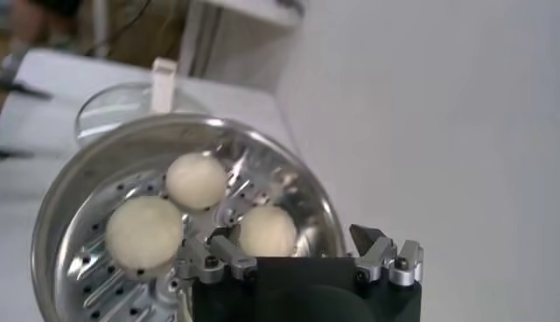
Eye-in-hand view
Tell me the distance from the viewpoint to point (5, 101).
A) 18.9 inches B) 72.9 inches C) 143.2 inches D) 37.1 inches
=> A
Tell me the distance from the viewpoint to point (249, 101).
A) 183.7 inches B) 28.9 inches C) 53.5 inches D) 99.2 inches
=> B
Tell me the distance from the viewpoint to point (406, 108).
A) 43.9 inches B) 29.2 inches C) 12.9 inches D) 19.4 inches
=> D
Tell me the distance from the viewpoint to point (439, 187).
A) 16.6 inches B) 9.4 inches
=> A
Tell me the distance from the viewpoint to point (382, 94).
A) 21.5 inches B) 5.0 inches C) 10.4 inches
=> A
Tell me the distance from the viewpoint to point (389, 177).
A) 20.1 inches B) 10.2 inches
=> A
